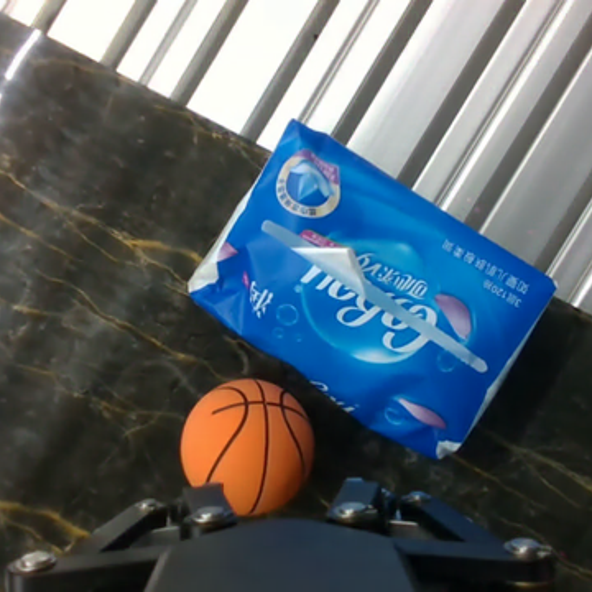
**If a scanner bar swept this photo starting at its right side, which would it pass over sooner, the ball or the packet @ 346,277?**
the packet

**In a horizontally flipped copy of this photo, which side would the ball be on compared with the packet @ 346,277, right or left?**
right

